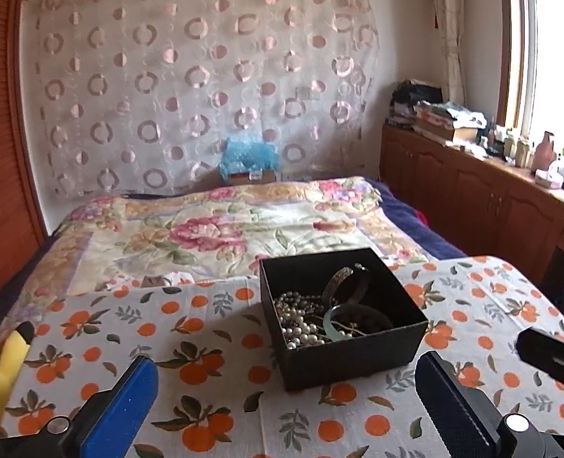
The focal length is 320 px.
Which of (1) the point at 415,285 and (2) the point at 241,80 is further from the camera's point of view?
(2) the point at 241,80

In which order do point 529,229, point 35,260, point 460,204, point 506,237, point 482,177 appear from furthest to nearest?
point 460,204
point 482,177
point 506,237
point 529,229
point 35,260

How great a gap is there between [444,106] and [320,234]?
1.23m

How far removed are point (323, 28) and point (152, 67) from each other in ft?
3.61

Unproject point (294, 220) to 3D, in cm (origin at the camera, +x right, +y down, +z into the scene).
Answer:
(4.7, -3.2, 121.4)

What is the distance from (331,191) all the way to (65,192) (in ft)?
5.71

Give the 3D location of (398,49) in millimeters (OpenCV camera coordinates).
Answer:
(825, -1328, 1972)

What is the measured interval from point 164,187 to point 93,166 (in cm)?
52.0

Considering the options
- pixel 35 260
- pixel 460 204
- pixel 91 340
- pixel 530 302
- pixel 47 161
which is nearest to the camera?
pixel 91 340

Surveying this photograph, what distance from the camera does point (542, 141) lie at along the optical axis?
3.849 ft

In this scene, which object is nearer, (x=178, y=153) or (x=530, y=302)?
(x=530, y=302)

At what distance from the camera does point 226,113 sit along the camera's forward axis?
196.3 centimetres

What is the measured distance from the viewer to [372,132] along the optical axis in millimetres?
2197

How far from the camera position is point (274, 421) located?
0.22 m

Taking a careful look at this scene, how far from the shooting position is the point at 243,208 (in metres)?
1.32

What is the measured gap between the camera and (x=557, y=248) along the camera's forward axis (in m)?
0.97

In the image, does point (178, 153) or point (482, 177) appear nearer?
point (482, 177)

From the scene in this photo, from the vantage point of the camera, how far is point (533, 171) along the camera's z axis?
1254mm

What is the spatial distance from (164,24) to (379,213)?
5.453ft

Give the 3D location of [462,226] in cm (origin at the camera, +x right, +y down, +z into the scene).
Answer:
(96.7, -3.4, 154.2)

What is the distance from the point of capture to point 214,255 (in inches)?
38.59

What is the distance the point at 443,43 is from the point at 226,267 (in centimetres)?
203.3

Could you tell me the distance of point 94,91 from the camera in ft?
5.38
